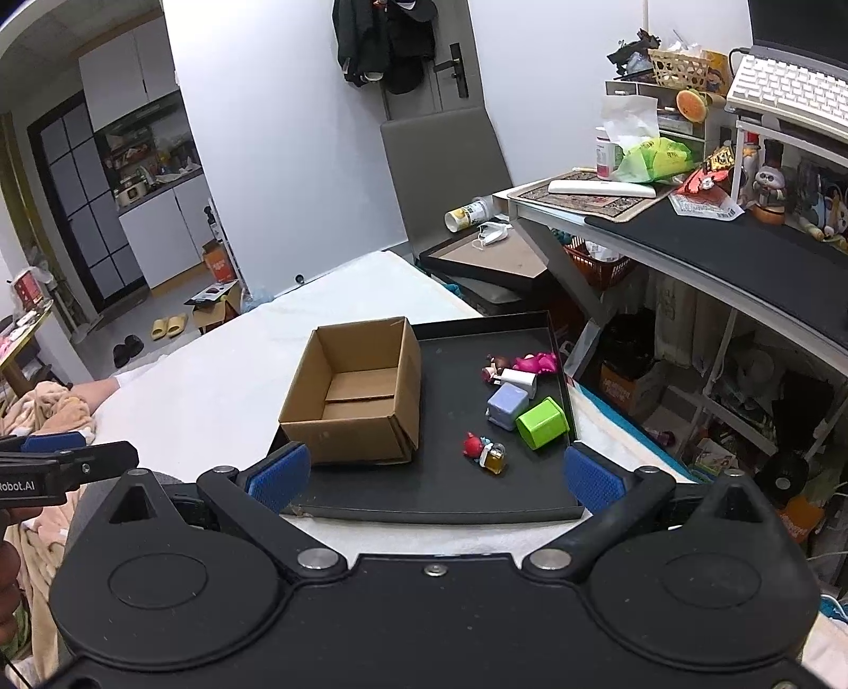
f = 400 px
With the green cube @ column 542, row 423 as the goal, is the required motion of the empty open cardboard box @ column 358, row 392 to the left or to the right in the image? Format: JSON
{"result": "right"}
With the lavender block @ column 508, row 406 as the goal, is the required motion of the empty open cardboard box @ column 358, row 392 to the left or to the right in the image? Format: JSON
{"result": "right"}
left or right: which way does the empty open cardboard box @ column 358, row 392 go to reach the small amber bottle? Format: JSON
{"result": "right"}
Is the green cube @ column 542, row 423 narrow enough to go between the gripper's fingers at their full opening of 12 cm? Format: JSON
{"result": true}
